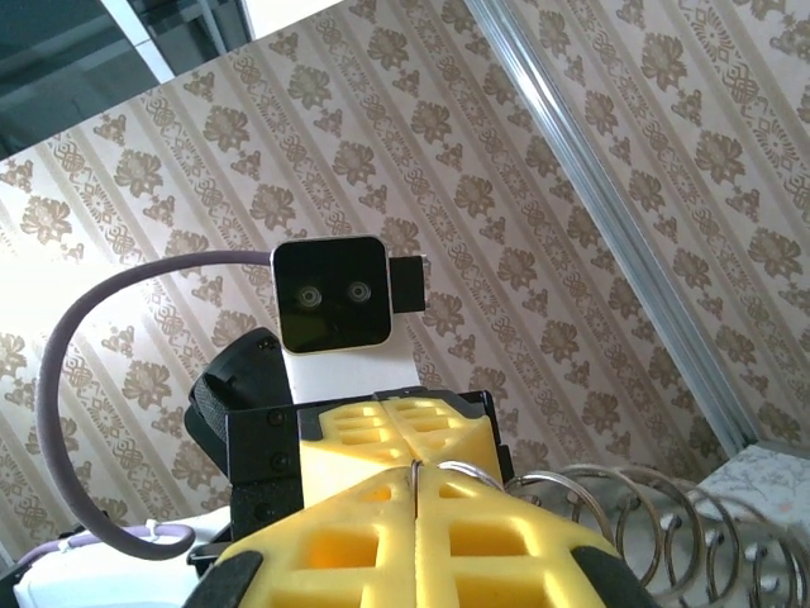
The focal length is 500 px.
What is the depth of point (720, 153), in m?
0.593
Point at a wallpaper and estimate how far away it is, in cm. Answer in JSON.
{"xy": [375, 119], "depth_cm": 77.6}
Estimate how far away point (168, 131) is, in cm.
72.3
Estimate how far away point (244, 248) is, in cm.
73.4
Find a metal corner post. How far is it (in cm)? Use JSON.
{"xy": [692, 355], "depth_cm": 80.5}
